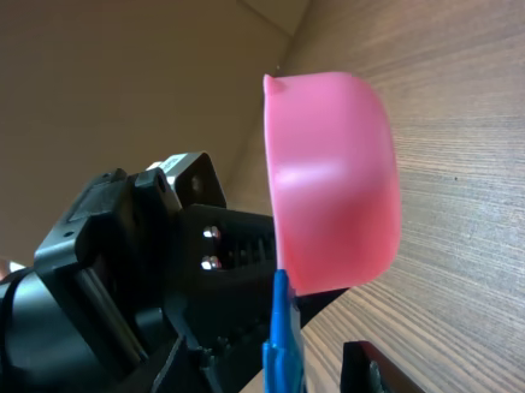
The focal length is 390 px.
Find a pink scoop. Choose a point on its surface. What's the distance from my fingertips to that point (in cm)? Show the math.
Where the fingertips would meet: at (269, 358), depth ≈ 9.5 cm
Pink scoop: at (335, 191), depth ≈ 10.1 cm
Forward = object depth − fingertip depth = 10.1 − 9.5 = 0.6 cm
Right of the fingertips ≈ 1.7 cm
Down from the fingertips ≈ -4.1 cm
Straight-line distance = √(forward² + right² + down²) = √(0.6² + 1.7² + (-4.1)²) = 4.5 cm
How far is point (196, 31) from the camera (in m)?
0.781
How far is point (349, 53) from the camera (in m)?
0.618
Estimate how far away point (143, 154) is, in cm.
78.9
